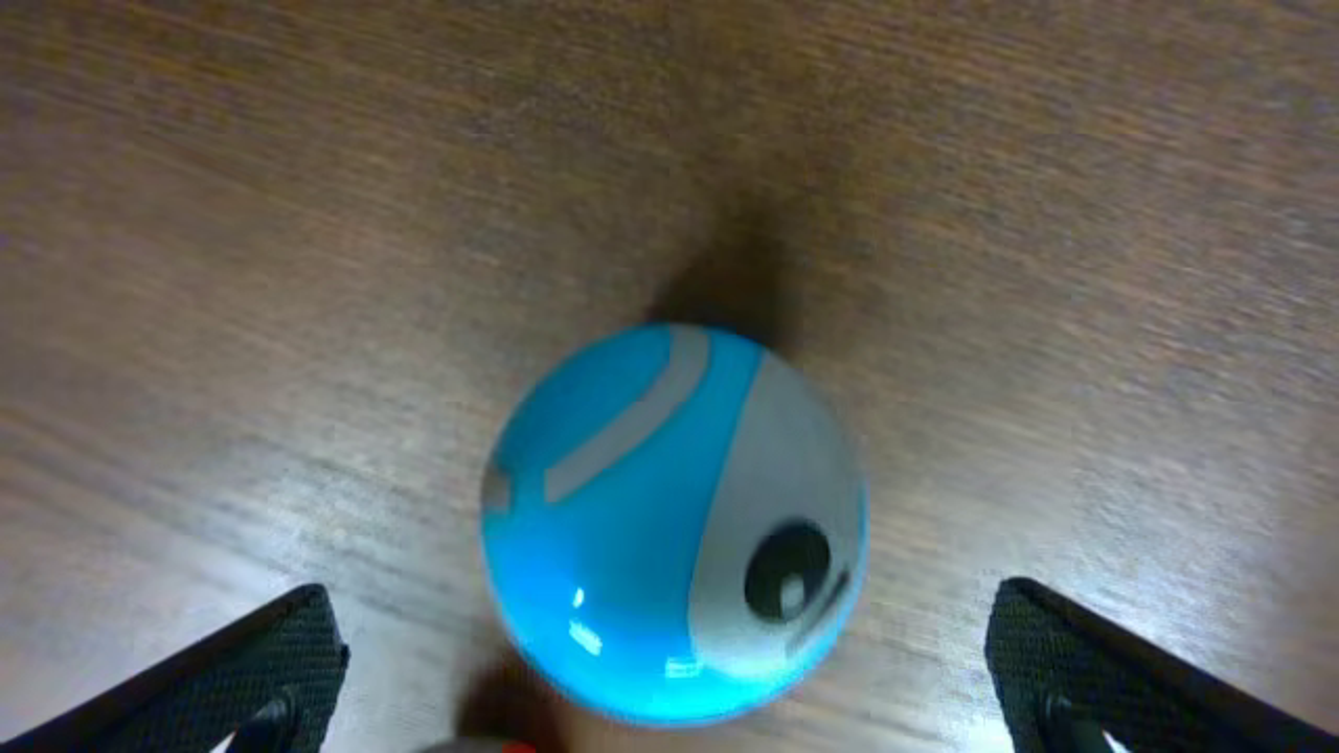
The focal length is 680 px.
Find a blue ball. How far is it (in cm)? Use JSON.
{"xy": [676, 513], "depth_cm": 8.3}
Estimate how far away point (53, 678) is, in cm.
19.4
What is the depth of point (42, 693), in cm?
19.6
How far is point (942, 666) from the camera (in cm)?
14.7
